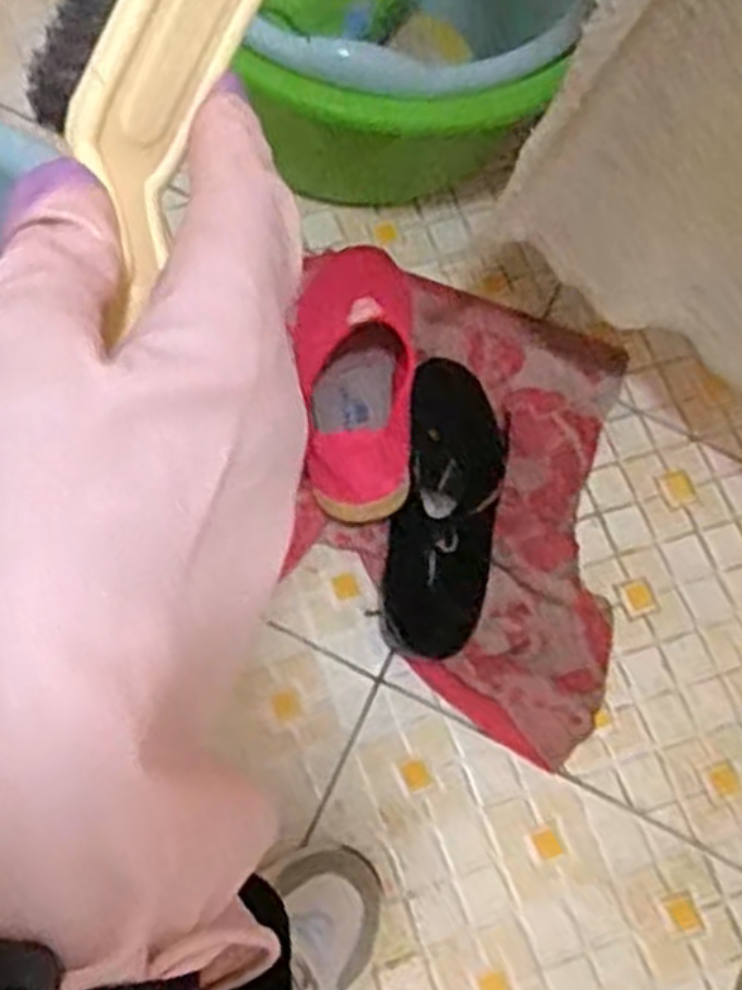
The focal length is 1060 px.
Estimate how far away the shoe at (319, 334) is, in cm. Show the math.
Opposite edges: (350, 246), (359, 522)
Actual span across the line of sight ~ 19.7 cm
Apparent span = sqrt((359 - 350)**2 + (522 - 246)**2) = 276 px
Depth = focal length * actual span / apparent span = 1060 * 19.7 / 276 = 75.7 cm
